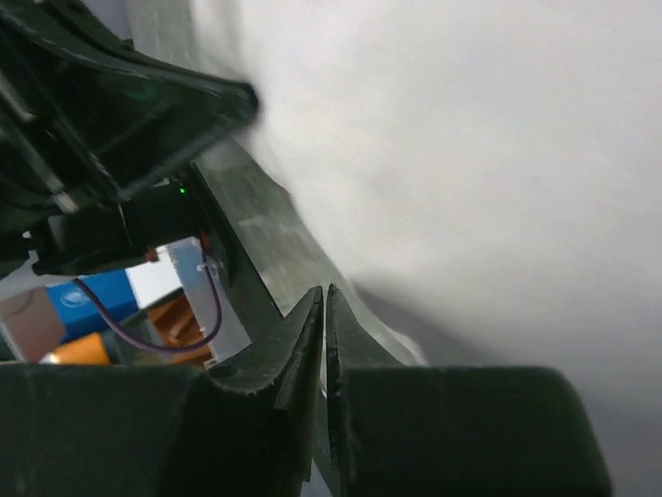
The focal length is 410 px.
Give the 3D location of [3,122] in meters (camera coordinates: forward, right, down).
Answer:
(0.185, -0.154, -0.057)

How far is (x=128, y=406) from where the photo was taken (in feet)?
0.104

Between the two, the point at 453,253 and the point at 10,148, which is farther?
the point at 10,148

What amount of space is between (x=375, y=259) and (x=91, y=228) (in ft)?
1.106

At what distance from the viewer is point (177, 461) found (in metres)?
0.029

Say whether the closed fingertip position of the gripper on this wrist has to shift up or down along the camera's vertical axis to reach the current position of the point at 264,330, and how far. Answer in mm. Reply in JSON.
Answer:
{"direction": "down", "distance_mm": 60}

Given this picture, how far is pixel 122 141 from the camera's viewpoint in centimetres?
20.0

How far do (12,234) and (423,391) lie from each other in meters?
0.321

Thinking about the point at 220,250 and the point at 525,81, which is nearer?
the point at 525,81

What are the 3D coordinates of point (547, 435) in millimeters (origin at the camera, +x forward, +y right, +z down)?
(30, 16, 14)

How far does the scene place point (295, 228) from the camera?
0.241 m

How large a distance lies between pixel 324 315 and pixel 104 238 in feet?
1.054

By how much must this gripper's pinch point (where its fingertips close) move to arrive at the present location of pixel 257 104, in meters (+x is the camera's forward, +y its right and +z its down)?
(0.036, -0.032, -0.083)

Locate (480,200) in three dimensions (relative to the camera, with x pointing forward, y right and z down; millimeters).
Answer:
(82, 28, -9)

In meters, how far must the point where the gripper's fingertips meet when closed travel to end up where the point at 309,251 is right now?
0.087

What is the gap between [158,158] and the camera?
0.201m

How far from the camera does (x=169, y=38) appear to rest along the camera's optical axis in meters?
0.359

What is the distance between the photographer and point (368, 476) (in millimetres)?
29

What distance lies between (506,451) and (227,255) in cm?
38.1

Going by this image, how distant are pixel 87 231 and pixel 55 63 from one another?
213mm

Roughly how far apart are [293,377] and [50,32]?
202 millimetres

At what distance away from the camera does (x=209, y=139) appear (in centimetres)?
19.4

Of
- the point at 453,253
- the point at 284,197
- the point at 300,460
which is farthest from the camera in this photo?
the point at 284,197

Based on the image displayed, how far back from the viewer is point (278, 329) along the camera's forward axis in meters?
0.102

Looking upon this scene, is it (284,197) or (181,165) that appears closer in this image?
(181,165)

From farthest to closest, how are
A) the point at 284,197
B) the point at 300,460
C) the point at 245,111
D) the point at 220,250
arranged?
the point at 220,250
the point at 284,197
the point at 245,111
the point at 300,460

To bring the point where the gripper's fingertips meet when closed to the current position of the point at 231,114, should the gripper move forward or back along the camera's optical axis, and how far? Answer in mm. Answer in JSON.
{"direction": "forward", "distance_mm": 37}
